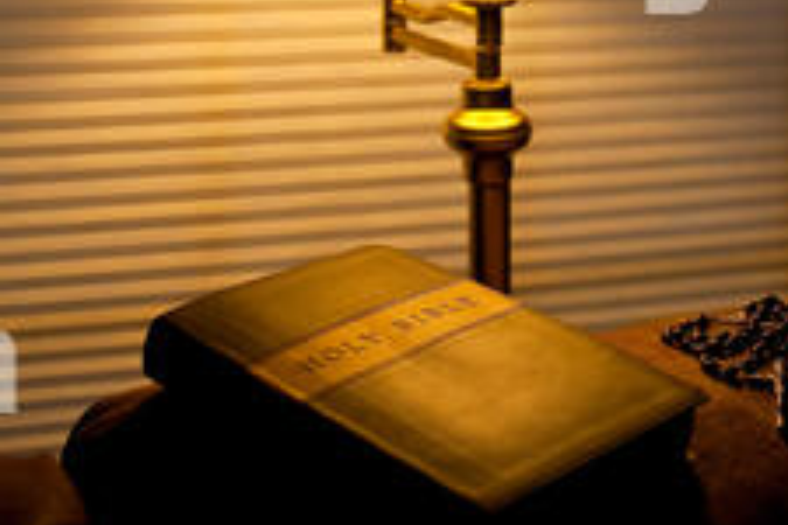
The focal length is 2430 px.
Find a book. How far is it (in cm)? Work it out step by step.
Position in the image: (418, 372)
Edge pixels: (159, 323), (684, 428)
Size in the image = √((684 - 159)² + (428 - 323)²) = 535 px
Actual size ≈ 27.3 cm
Depth = focal length × actual size / size in the image = 2430 × 27.3 / 535 = 124.0 cm
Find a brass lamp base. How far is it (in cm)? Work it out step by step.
Position in the image: (474, 120)
Edge pixels: (443, 5), (509, 288)
Size in the image = √((509 - 443)² + (288 - 5)²) = 291 px
Actual size ≈ 17.9 cm
Depth = focal length × actual size / size in the image = 2430 × 17.9 / 291 = 149.5 cm
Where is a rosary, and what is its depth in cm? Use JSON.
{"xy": [782, 351], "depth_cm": 136.6}
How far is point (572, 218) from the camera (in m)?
1.929
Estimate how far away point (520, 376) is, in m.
1.223
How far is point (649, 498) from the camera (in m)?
1.196
